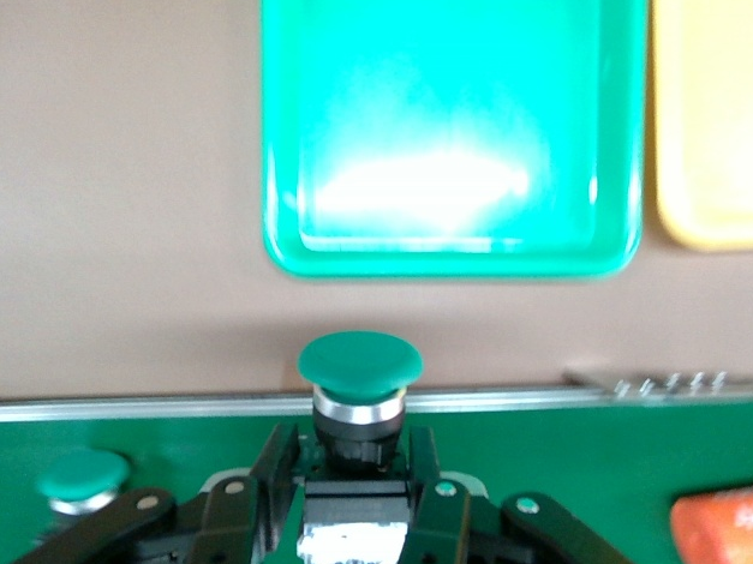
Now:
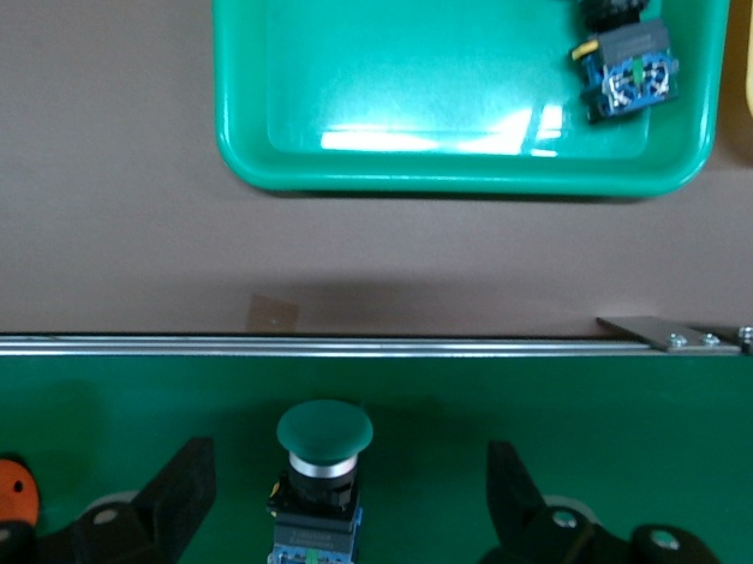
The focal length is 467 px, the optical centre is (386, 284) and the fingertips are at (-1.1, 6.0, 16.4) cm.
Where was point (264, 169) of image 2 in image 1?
[301, 265]
